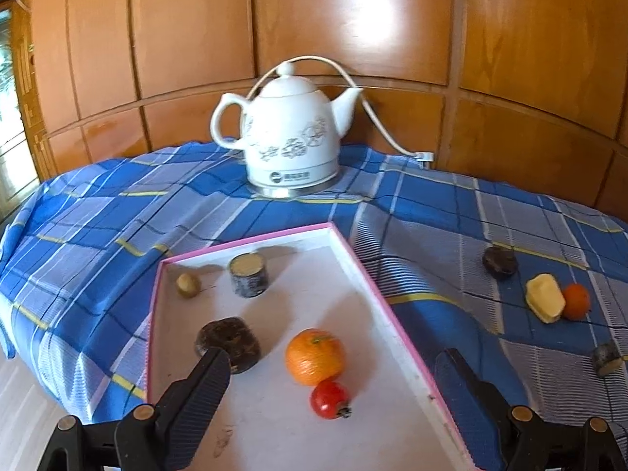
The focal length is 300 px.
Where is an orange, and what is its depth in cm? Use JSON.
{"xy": [314, 353], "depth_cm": 18.9}
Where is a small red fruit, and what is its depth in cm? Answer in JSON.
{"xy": [330, 399], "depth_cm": 17.4}
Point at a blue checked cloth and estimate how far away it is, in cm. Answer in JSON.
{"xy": [392, 209], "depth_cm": 39.1}
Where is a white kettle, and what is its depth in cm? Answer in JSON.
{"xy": [292, 130], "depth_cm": 36.9}
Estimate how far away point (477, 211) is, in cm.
40.5
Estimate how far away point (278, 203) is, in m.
0.403
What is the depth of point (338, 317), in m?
0.254
